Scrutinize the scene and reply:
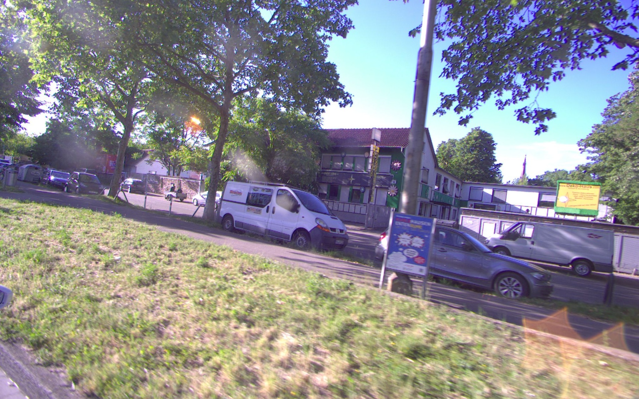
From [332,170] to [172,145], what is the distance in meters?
19.1

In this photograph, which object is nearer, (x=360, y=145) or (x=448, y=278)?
(x=448, y=278)

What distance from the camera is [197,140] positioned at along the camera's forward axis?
133 feet

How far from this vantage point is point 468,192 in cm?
5160

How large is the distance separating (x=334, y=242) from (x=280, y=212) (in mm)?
2026

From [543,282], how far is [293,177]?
75.5ft

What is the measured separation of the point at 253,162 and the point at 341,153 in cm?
932

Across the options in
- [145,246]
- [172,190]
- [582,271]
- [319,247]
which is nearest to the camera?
[145,246]

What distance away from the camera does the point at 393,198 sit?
2843 centimetres

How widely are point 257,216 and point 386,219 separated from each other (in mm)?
17353

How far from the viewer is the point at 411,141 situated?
5.10 m

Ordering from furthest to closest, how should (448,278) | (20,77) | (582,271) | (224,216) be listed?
(20,77)
(582,271)
(224,216)
(448,278)

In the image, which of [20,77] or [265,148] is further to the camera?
[265,148]

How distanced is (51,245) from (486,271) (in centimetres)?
878

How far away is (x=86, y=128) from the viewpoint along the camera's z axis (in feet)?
160

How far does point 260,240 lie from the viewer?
10.7 m

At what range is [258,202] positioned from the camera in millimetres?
13700

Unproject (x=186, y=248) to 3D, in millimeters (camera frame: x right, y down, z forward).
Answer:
(-2749, 778, 6696)

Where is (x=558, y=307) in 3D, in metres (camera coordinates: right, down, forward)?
(4.47, 1.79, 6.17)

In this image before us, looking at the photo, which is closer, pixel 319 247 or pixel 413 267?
pixel 413 267

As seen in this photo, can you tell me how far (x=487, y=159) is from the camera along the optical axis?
193 ft

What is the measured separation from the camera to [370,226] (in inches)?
972

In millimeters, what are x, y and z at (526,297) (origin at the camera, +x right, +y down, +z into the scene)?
(4159, 1741, 6644)
